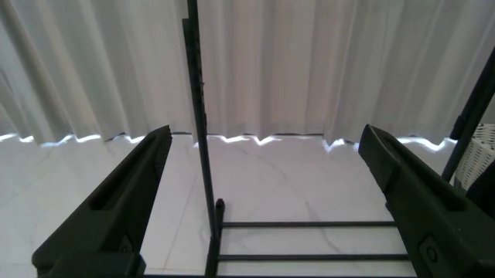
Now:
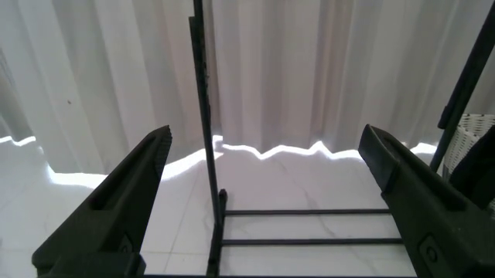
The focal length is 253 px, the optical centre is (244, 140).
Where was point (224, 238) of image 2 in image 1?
[221, 253]
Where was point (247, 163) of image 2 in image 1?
[245, 170]
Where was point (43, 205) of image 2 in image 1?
[31, 215]
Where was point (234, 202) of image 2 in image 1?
[232, 213]
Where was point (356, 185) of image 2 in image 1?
[360, 195]
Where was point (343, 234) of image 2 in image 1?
[347, 249]
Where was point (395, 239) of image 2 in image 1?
[402, 255]
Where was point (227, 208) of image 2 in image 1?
[225, 220]
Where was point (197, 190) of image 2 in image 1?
[193, 199]
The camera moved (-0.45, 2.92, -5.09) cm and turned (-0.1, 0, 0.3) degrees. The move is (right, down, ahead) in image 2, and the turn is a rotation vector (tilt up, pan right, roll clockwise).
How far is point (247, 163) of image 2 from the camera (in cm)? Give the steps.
Same point in image 1: (245, 170)
Lens distortion: small
Without the rotation = (245, 170) rotated by (0.1, 0, -0.3) degrees = (245, 170)
Parallax in y = 170 - 163 = 7 px, too small to triangulate
Depth ≈ 131.0 cm
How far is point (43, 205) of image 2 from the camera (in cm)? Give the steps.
Same point in image 1: (31, 215)
Lens distortion: small
Without the rotation = (31, 215) rotated by (0.1, 0, -0.3) degrees = (32, 216)
Parallax in x = 32 - 43 = -11 px
Pixels from centre = 32 - 244 = -212 px
Depth = (focal length * move right - pixels from centre * move ahead) / parallax = (253 * (-0.45) - (-212) * (-5.09)) / (-11) = (-113.85 - 1079.08) / (-11) = -1192.93 / (-11) = 108.4 cm
